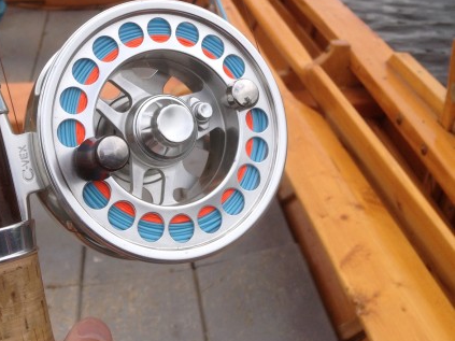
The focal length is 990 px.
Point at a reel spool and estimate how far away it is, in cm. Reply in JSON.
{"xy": [158, 131], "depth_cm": 38.2}
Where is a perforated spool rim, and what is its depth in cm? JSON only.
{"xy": [60, 181], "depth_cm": 37.8}
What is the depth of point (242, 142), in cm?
41.0
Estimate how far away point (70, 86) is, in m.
0.390
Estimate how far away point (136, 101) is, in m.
0.400
